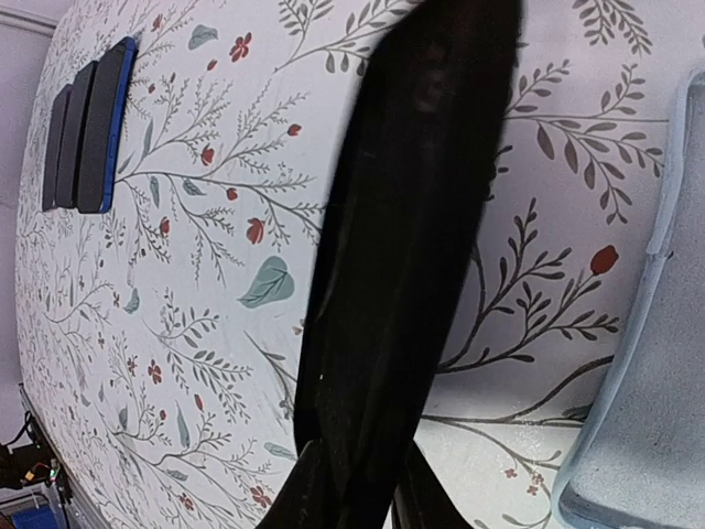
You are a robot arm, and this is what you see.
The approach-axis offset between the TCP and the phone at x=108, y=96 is 8.1 inches.
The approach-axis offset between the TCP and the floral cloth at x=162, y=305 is 4.4 inches.
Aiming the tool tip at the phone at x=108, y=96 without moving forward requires 7.7 inches to the left and 4.2 inches up.
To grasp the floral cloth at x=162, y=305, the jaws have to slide left.
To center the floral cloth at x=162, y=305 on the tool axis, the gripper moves 4.5 inches to the left and 0.9 inches down.
